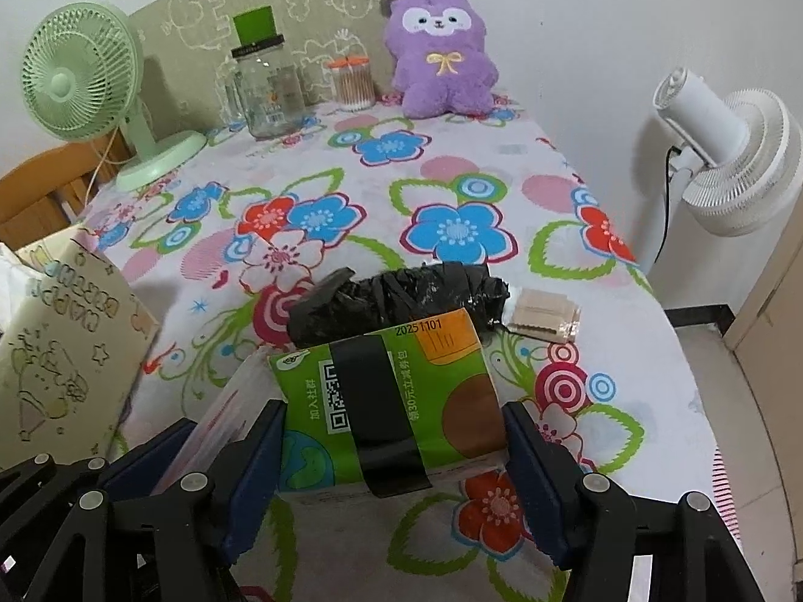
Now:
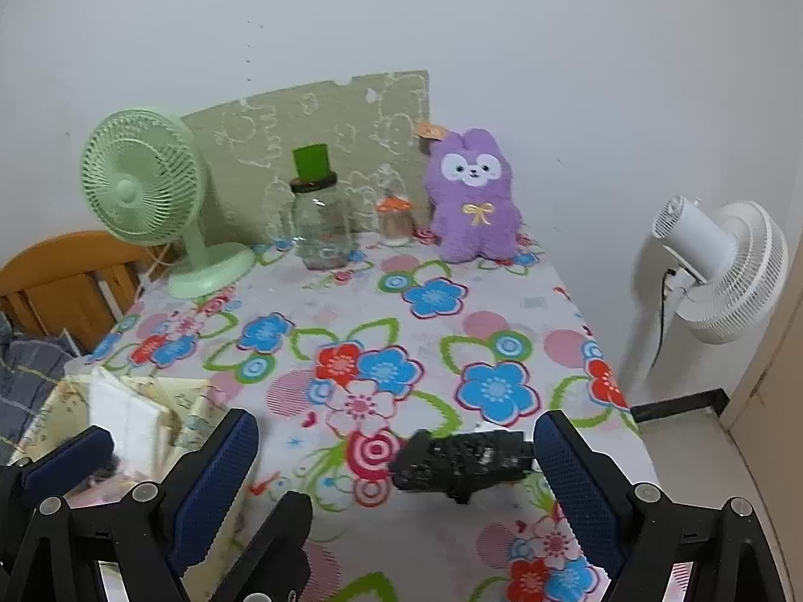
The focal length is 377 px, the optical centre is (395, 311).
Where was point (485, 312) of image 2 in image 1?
[449, 157]
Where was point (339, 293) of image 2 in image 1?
[283, 155]
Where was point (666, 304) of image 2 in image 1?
[671, 187]
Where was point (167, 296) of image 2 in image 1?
[113, 193]
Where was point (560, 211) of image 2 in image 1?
[545, 78]
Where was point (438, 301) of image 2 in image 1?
[394, 149]
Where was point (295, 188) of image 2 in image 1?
[236, 52]
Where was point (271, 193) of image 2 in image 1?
[223, 74]
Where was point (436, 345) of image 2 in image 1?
[384, 189]
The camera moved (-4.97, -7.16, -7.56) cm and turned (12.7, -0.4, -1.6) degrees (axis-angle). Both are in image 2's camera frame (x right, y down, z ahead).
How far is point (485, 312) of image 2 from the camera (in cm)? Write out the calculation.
Match in image 1: (449, 157)
Lens distortion: too large to triangulate
Depth by eye ≈ 44.8 cm
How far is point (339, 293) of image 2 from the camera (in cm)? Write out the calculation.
Match in image 1: (283, 155)
Lens distortion: too large to triangulate
Depth by eye ≈ 51.8 cm
